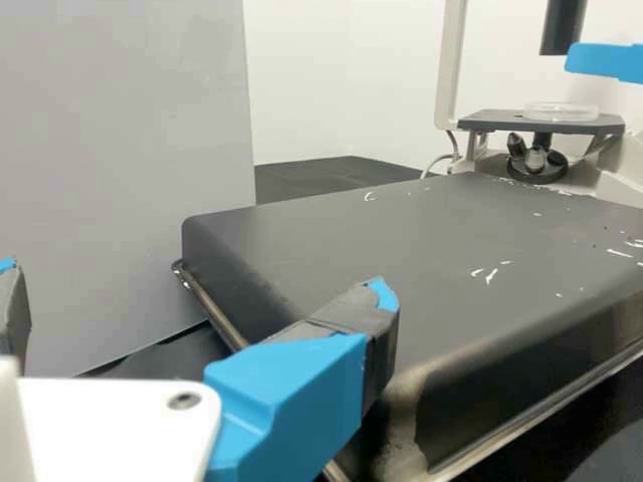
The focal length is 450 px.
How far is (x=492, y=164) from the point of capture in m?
0.552
